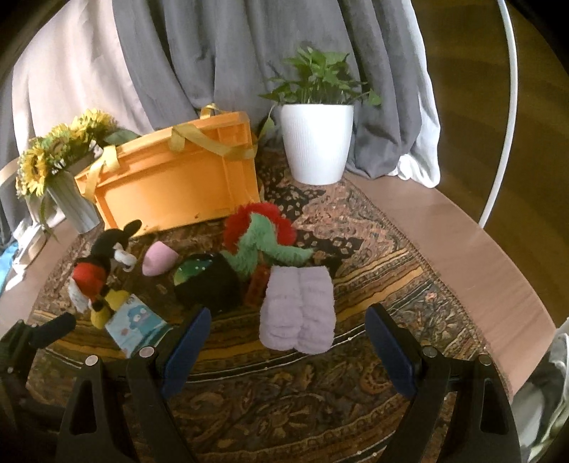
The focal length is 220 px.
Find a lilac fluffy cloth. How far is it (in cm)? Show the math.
Location: (298, 310)
Edge pixels: (262, 307), (334, 311)
Apparent span = sqrt((334 - 262)^2 + (311 - 307)^2) = 72 px
True span ≈ 5.4 cm
Depth = focal length * true span / apparent span = 220 * 5.4 / 72 = 16.5 cm
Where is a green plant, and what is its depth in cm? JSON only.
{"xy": [316, 142], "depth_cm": 34.2}
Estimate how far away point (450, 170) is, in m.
0.34
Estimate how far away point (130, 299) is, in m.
0.18
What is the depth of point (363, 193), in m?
0.37
